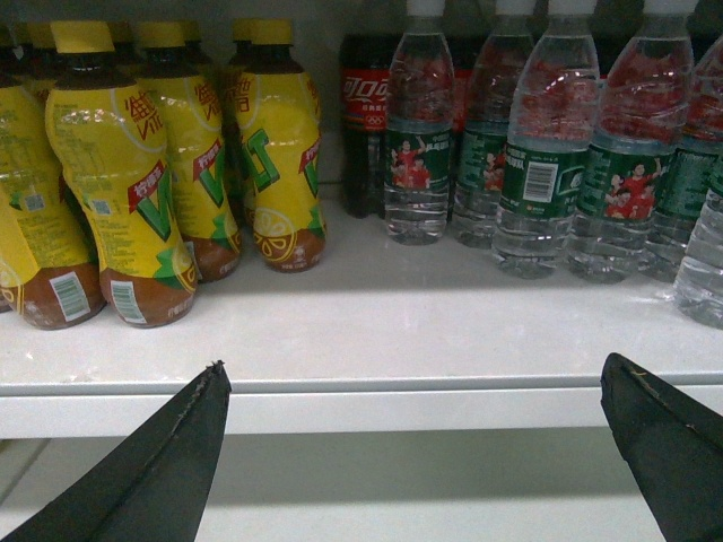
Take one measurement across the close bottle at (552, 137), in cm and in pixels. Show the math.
Real size ≈ 6.1 cm
Opposite edges: (508, 130), (587, 144)
Size in the image = sqrt((587 - 508)^2 + (144 - 130)^2) = 80 px
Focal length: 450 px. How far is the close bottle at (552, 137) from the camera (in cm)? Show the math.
Depth = focal length * real size / size in the image = 450 * 6.1 / 80 = 34.3 cm
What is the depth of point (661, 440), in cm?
8.2
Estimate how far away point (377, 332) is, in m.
0.344
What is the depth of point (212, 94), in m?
0.346
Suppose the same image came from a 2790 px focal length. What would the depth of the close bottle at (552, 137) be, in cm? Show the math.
Depth = focal length * real size / size in the image = 2790 * 6.1 / 80 = 212.7 cm
